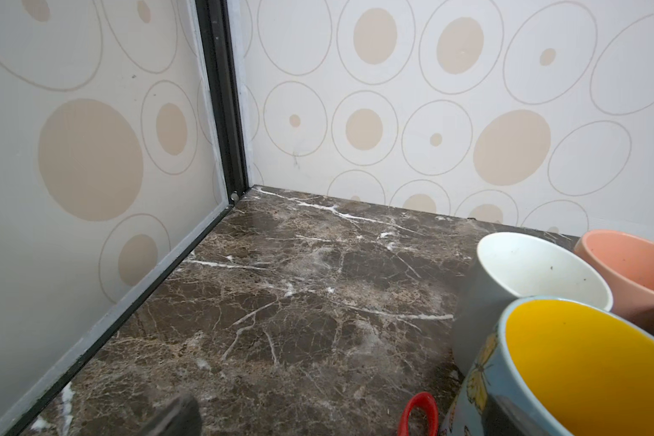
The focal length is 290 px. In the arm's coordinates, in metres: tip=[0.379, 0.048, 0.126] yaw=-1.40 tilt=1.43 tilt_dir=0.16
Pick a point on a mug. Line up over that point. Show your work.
Mug: pixel (600, 393)
Spot straight below the gripper: below the image
Offset right in the image ≈ 0.141 m
Offset up in the image ≈ 0.034 m
Image right, in the arm's axes = (cos(yaw), sin(yaw)) = (cos(-1.40), sin(-1.40)) = (0.170, -0.985)
Image up, in the arm's axes = (-sin(yaw), cos(yaw)) = (0.985, 0.170)
Move = offset right × image right + offset up × image up = 0.141 × (0.170, -0.985) + 0.034 × (0.985, 0.170) = (0.057, -0.133) m
New position = tip + move = (0.379, 0.048) + (0.057, -0.133) = (0.436, -0.085) m
Length of the move = √(0.057² + (-0.133)²) = 0.145 m
Lined up to begin with (within 0.02 m)? 0.145 ≥ 0.02, so no
